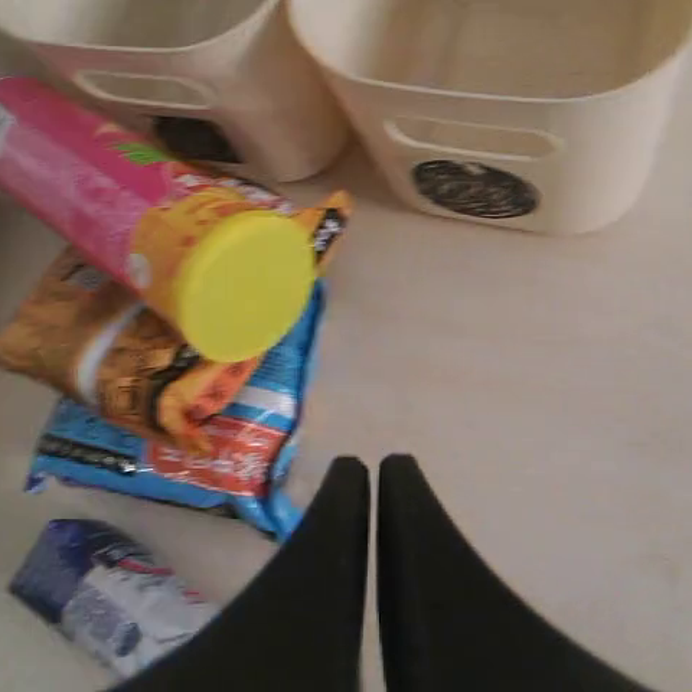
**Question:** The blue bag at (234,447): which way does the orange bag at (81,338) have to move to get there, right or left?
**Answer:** right

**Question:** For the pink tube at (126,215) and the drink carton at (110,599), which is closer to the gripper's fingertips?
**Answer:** the pink tube

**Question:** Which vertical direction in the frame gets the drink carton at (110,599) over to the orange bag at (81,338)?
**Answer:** up

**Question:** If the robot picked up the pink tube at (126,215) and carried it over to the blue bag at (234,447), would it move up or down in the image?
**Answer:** down

